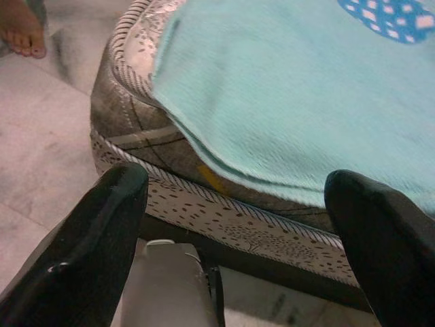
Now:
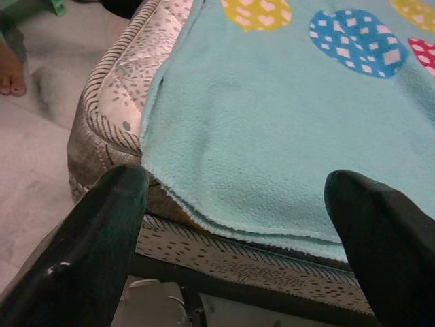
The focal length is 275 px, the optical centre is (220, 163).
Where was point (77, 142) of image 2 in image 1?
[101, 92]
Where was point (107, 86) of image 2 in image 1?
[133, 37]
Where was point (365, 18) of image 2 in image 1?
out of view
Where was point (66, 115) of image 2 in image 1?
[85, 80]
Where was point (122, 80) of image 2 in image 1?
[148, 31]
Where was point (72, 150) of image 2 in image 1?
[96, 100]
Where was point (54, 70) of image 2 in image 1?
[74, 34]
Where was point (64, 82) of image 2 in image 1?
[83, 46]
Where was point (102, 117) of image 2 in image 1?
[128, 67]
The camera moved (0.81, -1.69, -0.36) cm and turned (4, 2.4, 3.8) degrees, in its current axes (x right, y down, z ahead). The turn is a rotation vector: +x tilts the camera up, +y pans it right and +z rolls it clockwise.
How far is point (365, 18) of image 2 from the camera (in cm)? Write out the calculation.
In image 1: out of view, so can't triangulate
Depth by eye ~ 35.6 cm
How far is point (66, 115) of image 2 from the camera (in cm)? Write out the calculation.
In image 1: (85, 80)
Lens distortion: small
Without the rotation = (85, 80) rotated by (-4, -2.4, -3.8) degrees = (68, 108)
Shift in y = 108 - 115 = -7 px, too small to triangulate
Depth by eye ~ 69.1 cm
